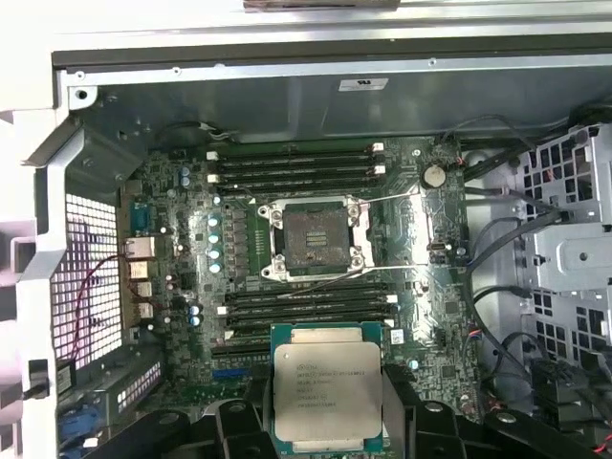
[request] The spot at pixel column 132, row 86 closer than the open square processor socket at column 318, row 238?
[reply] yes
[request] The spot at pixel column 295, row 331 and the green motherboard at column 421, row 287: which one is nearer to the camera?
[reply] spot at pixel column 295, row 331
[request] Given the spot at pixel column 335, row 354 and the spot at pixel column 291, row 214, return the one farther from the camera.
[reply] spot at pixel column 291, row 214
